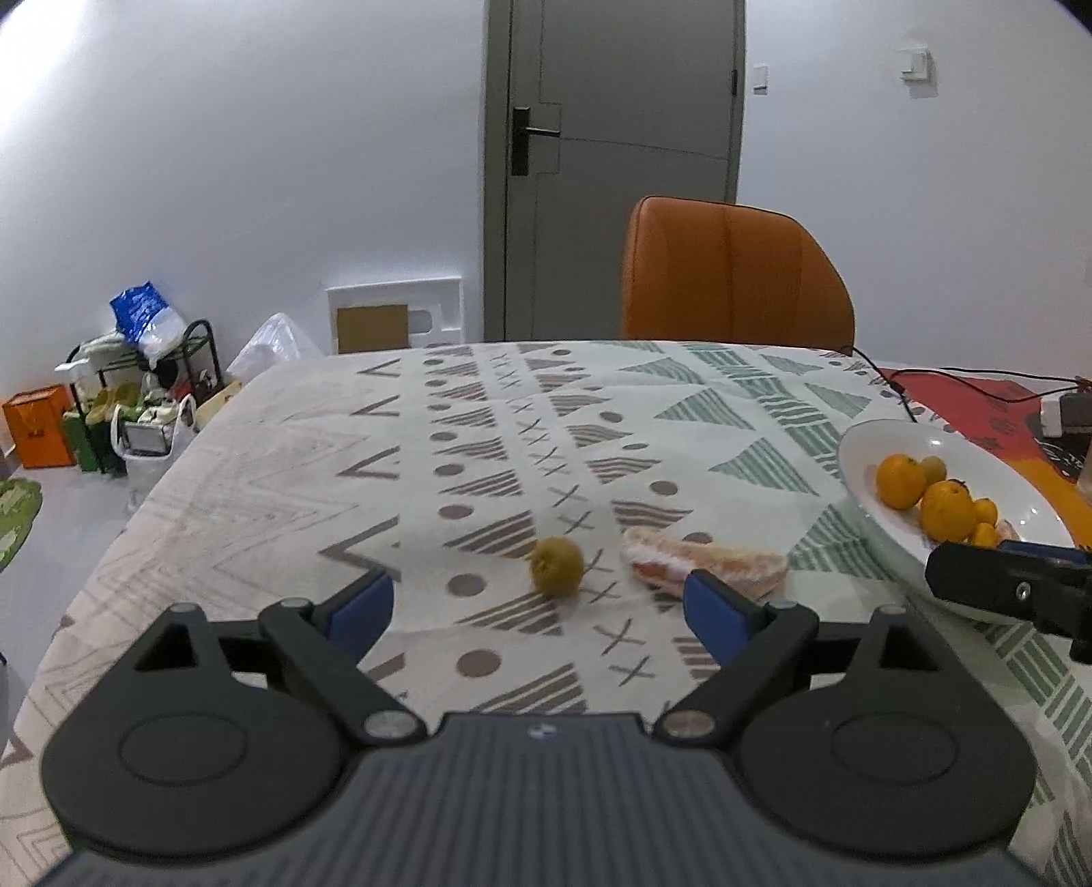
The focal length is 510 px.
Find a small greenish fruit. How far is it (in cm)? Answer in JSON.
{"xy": [557, 566], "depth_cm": 22.2}
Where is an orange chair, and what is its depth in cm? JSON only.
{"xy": [733, 273], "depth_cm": 77.2}
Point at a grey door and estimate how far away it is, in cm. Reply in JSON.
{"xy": [613, 164], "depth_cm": 143.3}
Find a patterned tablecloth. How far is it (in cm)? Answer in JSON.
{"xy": [478, 437], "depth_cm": 34.6}
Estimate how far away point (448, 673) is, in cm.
19.1
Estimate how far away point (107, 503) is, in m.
1.303
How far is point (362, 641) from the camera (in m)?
0.112
